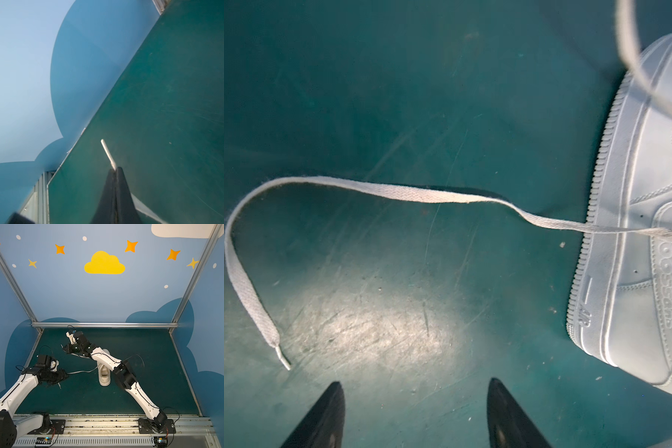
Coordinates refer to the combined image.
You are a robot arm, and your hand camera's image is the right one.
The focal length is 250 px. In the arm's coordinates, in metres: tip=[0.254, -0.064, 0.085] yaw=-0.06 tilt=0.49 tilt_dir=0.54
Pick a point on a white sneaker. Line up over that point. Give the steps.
White sneaker: pixel (642, 174)
Where the gripper would land: (362, 307)
Gap right in the picture ≈ 0.216 m
Gap up in the picture ≈ 0.082 m
Picture right, in the arm's axes = (cos(yaw), sin(yaw)) = (cos(-0.06), sin(-0.06)) = (0.998, -0.060)
Picture up, in the arm's axes = (-sin(yaw), cos(yaw)) = (0.060, 0.998)
Move = gap right × picture right + gap up × picture up = 0.216 × (0.998, -0.060) + 0.082 × (0.060, 0.998) = (0.220, 0.069) m
Goal = tip + move = (0.254, -0.064) + (0.220, 0.069) = (0.474, 0.005) m
Distance to move = √(0.220² + 0.069²) = 0.231 m
Lined up to begin with (within 0.02 m)? 0.231 ≥ 0.02, so no
